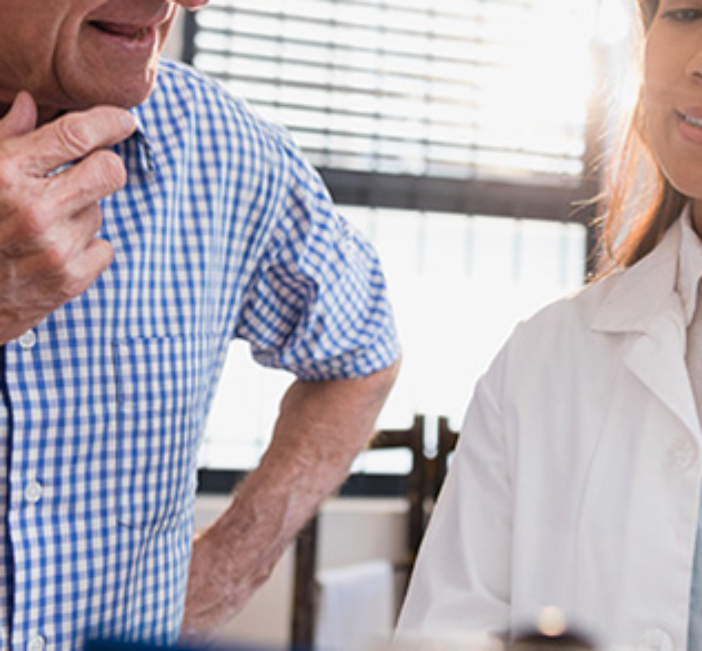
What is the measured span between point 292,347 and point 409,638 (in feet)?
2.22

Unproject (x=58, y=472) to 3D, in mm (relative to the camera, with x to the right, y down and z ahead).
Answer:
(-227, 114, 1052)

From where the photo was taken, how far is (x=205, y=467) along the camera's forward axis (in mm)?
2980

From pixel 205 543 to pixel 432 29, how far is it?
6.55ft

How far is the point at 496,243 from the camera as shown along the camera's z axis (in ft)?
10.5

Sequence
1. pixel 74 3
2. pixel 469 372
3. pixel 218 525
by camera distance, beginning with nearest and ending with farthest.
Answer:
pixel 74 3
pixel 218 525
pixel 469 372

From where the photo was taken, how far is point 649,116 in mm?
1105

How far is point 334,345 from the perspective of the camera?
1.37 m

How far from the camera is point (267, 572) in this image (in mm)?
1388

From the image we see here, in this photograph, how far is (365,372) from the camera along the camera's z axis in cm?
142

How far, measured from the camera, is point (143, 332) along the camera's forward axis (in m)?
1.13

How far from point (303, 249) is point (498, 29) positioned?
1994 mm

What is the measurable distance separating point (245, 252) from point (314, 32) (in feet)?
6.17

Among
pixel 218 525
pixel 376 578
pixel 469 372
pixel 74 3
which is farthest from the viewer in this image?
pixel 469 372

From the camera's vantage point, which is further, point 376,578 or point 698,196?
point 376,578

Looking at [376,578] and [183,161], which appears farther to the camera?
[376,578]

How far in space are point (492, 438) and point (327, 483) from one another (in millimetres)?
340

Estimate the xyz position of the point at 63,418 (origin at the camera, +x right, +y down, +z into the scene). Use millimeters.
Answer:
(-226, 73, 1063)

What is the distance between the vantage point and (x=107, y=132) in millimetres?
1016

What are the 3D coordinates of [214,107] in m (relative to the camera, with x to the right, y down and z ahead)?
(-0.13, -0.20, 1.25)

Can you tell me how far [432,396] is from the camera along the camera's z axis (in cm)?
312

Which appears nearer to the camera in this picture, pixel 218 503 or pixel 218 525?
pixel 218 525

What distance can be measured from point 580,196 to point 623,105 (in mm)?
1899
